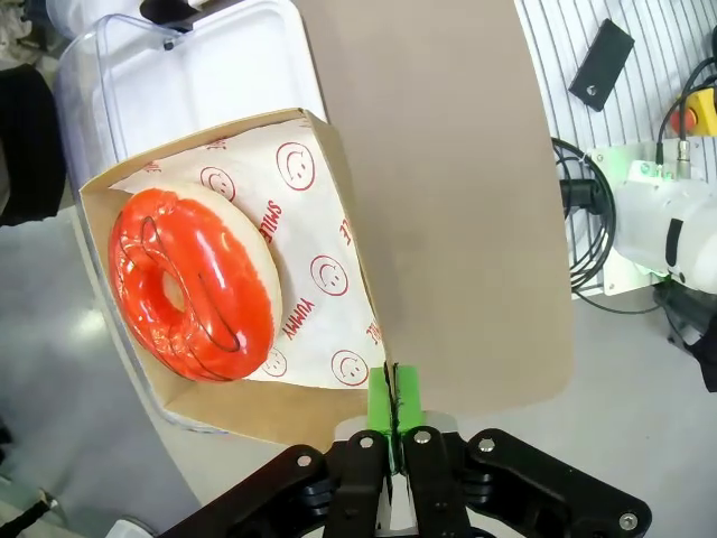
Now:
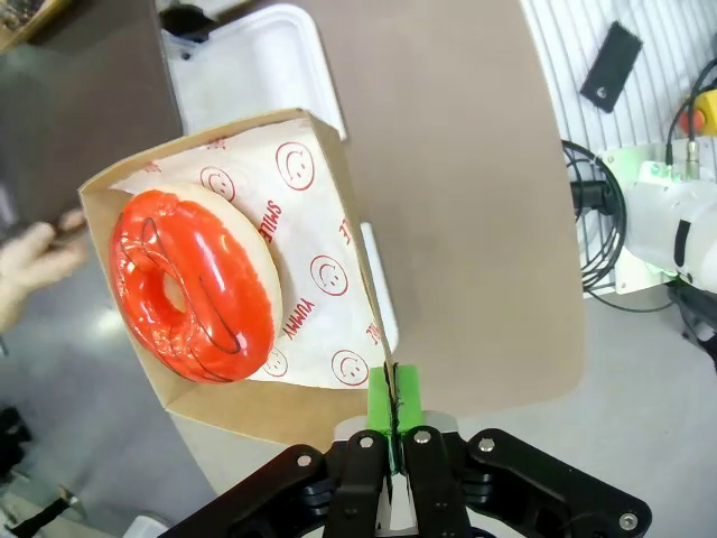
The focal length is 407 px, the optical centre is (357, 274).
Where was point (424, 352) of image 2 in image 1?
[408, 354]
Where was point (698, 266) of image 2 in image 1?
[691, 265]
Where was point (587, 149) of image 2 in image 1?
[576, 147]
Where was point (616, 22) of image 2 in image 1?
[607, 21]
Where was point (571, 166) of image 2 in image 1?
[560, 164]
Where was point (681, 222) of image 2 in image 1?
[673, 221]
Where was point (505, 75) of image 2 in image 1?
[495, 69]
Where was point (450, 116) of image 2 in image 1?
[438, 109]
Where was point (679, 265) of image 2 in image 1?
[671, 264]
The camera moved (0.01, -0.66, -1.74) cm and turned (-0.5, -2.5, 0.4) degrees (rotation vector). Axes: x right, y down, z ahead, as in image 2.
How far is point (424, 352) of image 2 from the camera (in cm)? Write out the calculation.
Same point in image 1: (408, 354)
Lens distortion: small
Without the rotation = (408, 354) rotated by (0.5, 2.5, -0.4) degrees = (427, 350)
Parallax in x = 427 - 424 = 3 px, too small to triangulate
Depth by eye ≈ 53.1 cm
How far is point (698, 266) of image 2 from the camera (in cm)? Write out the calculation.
Same point in image 1: (691, 265)
Lens distortion: too large to triangulate
Depth by eye ≈ 35.2 cm
